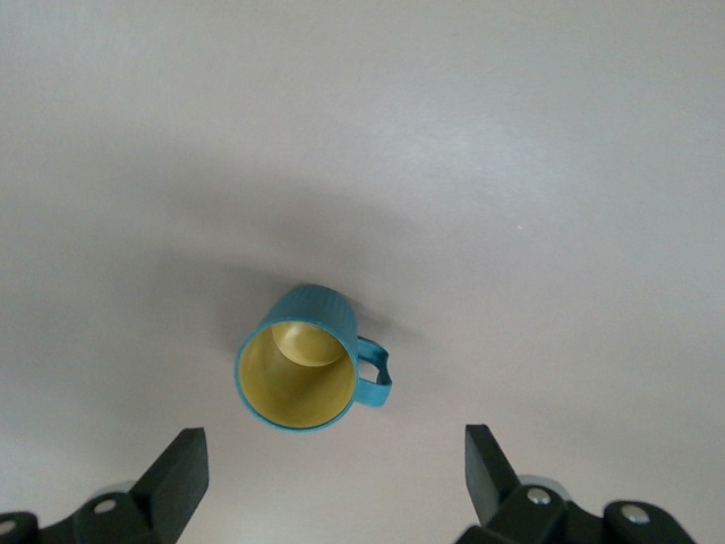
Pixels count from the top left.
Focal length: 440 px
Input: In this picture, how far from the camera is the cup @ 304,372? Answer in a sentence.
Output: From the lens, the cup @ 304,372 is about 36.9 cm away.
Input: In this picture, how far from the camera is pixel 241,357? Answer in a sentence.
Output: From the lens, pixel 241,357 is about 30.0 cm away.
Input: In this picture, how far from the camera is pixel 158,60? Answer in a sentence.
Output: From the lens, pixel 158,60 is about 32.7 cm away.
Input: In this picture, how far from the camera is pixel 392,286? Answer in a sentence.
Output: From the lens, pixel 392,286 is about 36.4 cm away.
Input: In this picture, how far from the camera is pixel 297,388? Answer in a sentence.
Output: From the lens, pixel 297,388 is about 34.5 cm away.
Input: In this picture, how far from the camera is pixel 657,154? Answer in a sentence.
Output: From the lens, pixel 657,154 is about 33.5 cm away.
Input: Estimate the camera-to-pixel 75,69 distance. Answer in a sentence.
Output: Seen from the camera, pixel 75,69 lies at a depth of 33.0 cm.
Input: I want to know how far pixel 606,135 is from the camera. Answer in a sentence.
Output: Pixel 606,135 is at a depth of 33.2 cm.
